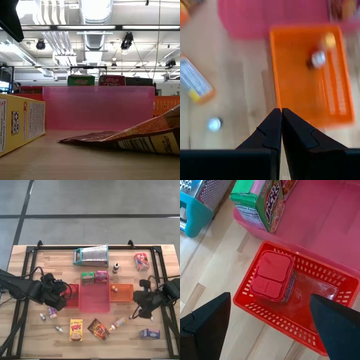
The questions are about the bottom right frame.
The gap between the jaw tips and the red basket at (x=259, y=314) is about 5.6 inches.
